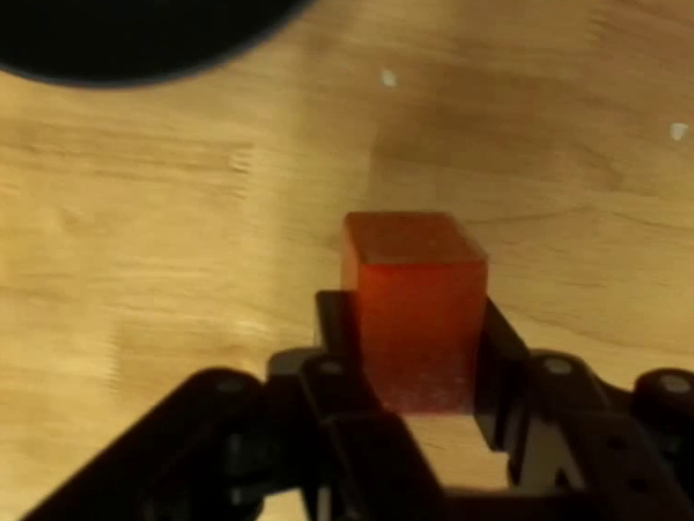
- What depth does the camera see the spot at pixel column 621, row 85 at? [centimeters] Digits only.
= 25.0
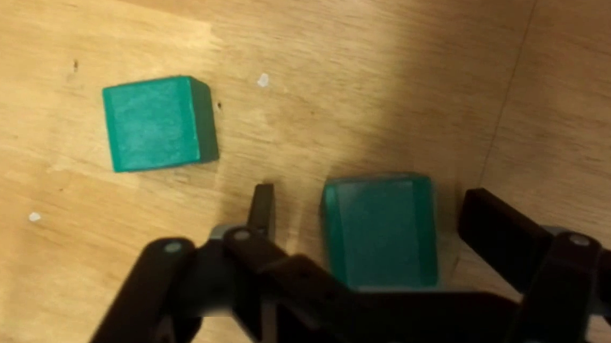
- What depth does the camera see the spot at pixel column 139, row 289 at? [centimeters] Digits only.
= 9.2
